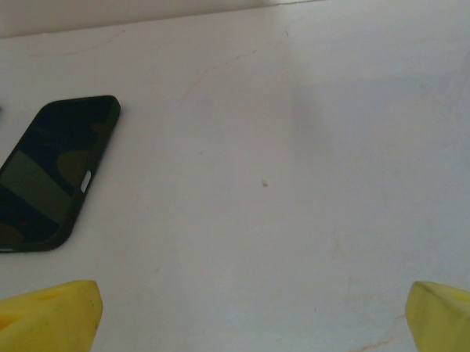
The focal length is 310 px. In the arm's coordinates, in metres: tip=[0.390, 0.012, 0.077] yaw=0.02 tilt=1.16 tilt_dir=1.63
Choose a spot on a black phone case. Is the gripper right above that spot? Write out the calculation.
Black phone case: pixel (56, 240)
Spot straight below the gripper: (267, 347)
Gap right in the picture ≈ -0.131 m
Gap up in the picture ≈ 0.063 m
Picture right, in the arm's axes = (cos(yaw), sin(yaw)) = (cos(0.02), sin(0.02)) = (1.000, 0.020)
Picture up, in the arm's axes = (-sin(yaw), cos(yaw)) = (-0.020, 1.000)
Move = gap right × picture right + gap up × picture up = -0.131 × (1.000, 0.020) + 0.063 × (-0.020, 1.000) = (-0.132, 0.060) m
Target = tip + move = (0.390, 0.012) + (-0.132, 0.060) = (0.258, 0.072) m
Length of the move = √((-0.132)² + 0.060²) = 0.145 m
Lined up (within 0.02 m)? 0.145 ≥ 0.02, so no
